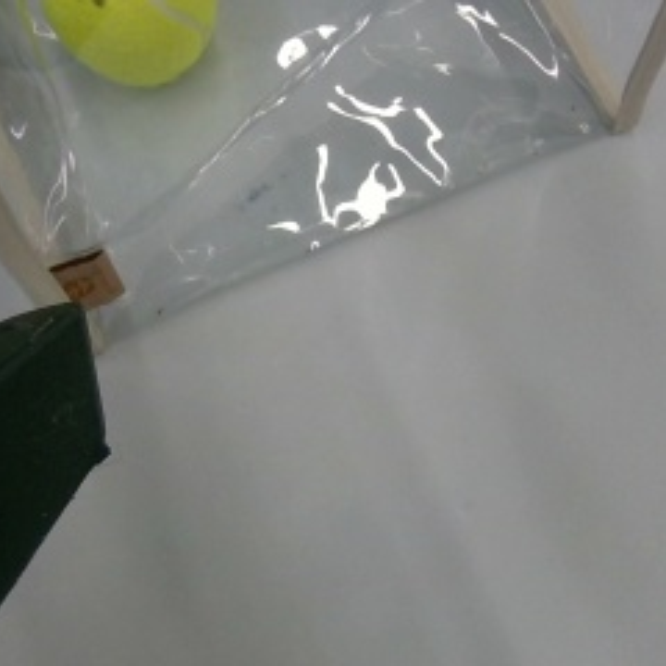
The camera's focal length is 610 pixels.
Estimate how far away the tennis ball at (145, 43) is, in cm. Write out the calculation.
Physical size ≈ 5.8 cm
Edges: (62, 43), (206, 43)
Apparent size = 206 − 62 = 144 px
Depth = focal length × physical size / apparent size = 610 × 5.8 / 144 = 24.6 cm
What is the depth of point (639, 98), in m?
0.248
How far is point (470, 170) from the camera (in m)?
0.256
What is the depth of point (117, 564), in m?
0.219
